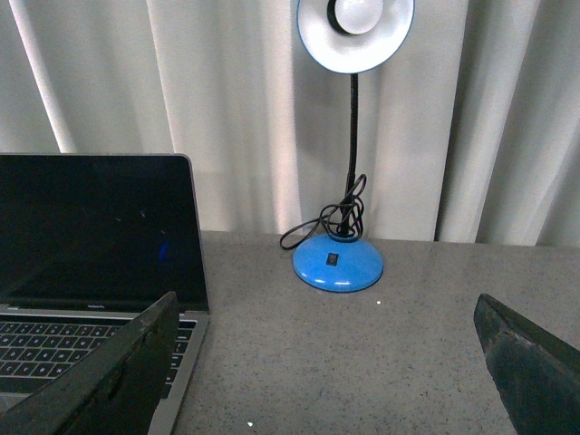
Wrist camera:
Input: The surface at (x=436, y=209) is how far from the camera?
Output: Approximately 59.5cm.
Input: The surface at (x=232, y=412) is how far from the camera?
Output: Approximately 35.7cm.
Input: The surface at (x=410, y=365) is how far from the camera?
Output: Approximately 40.6cm.
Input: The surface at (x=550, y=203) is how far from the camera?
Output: Approximately 57.4cm.
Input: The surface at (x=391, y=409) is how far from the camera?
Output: Approximately 36.1cm.
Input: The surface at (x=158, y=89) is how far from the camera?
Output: Approximately 55.9cm.
